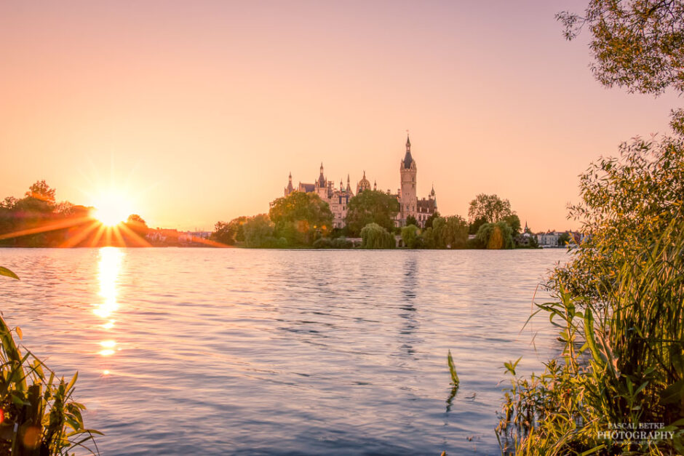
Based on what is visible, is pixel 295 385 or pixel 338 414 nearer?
pixel 338 414

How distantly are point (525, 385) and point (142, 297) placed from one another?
835 inches

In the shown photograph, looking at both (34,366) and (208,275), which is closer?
(34,366)

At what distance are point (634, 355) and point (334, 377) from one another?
20.3 feet

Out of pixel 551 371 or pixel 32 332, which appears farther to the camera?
pixel 32 332

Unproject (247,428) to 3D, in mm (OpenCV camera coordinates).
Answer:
(-1185, 2526, 7355)

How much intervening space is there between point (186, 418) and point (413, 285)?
27.7m

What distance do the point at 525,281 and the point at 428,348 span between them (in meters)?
27.2

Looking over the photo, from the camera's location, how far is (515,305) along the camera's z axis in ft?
77.4

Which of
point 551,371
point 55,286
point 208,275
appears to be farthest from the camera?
point 208,275

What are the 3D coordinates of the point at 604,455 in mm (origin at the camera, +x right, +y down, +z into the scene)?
(2163, 1878, 4820)

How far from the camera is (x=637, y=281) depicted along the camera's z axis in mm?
5004

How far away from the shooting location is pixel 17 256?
72.4 meters

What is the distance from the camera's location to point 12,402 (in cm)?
369

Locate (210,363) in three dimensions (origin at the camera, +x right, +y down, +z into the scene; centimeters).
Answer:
(-253, 261, 1127)

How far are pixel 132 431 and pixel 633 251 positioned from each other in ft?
20.0

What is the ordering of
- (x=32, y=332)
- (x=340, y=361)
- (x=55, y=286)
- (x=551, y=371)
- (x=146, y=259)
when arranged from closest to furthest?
(x=551, y=371) → (x=340, y=361) → (x=32, y=332) → (x=55, y=286) → (x=146, y=259)

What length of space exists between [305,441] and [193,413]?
182cm

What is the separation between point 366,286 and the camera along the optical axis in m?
33.8

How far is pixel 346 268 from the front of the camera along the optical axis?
177 feet

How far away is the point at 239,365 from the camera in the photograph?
1120 centimetres

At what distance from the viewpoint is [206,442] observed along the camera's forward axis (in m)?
6.80

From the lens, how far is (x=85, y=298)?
24.7 m
